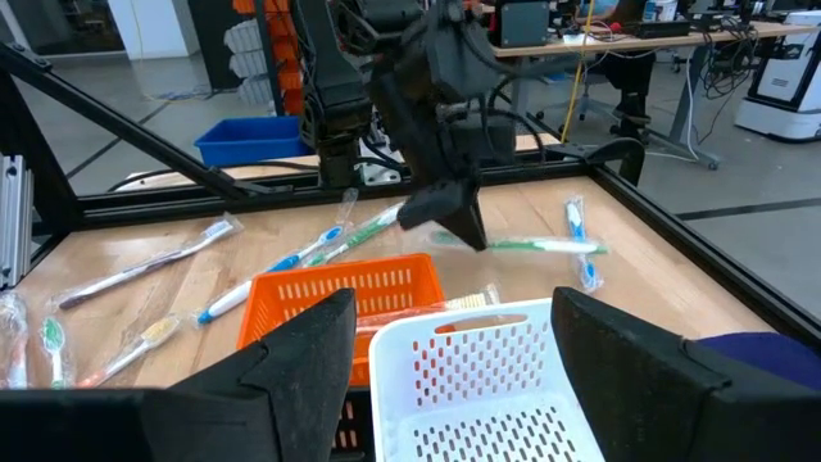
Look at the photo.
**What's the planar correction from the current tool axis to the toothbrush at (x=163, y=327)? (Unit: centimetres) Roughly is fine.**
left by 24, then down by 16

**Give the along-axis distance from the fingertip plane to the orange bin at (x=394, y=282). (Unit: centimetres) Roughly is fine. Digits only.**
23

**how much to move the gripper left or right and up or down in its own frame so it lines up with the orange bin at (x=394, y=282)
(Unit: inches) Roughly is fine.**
left by 1, then down by 5

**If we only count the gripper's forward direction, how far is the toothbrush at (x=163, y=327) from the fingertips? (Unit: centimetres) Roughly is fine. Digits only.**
22

